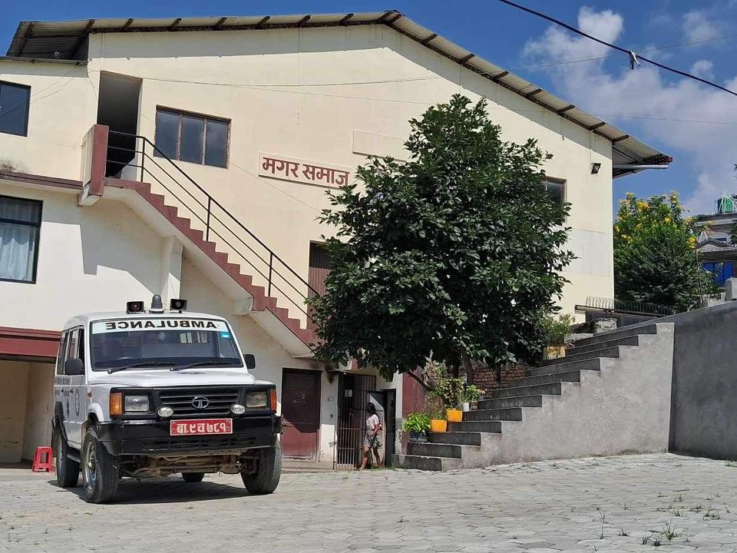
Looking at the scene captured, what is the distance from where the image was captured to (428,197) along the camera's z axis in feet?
53.5

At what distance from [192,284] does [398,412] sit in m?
5.64

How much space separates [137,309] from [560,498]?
19.0 feet

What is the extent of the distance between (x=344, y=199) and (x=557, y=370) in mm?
4786

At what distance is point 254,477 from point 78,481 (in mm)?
3726

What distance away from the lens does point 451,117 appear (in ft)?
54.8

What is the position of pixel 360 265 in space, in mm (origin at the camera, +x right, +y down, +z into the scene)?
(-149, -198, 16840)

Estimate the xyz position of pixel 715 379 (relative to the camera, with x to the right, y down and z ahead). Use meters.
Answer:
(5.15, 1.53, 14.65)

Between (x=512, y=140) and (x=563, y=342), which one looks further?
(x=512, y=140)

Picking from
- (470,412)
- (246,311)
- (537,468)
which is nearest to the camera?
(537,468)

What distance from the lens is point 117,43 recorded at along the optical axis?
2016cm

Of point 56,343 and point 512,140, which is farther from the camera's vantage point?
point 512,140

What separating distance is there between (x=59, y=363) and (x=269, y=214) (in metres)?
9.84

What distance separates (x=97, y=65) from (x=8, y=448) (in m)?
9.52

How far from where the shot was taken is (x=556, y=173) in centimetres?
2650

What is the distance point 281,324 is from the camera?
20.1m

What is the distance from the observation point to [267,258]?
22001 mm

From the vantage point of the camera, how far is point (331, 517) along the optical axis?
903 centimetres

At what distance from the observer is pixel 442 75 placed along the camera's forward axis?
83.3 ft

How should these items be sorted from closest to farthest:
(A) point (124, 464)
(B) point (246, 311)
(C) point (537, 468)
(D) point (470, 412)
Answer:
(A) point (124, 464), (C) point (537, 468), (D) point (470, 412), (B) point (246, 311)

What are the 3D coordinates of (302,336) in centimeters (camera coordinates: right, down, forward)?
(-142, 127, 2013)

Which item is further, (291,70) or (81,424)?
(291,70)

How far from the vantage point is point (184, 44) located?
69.6 feet
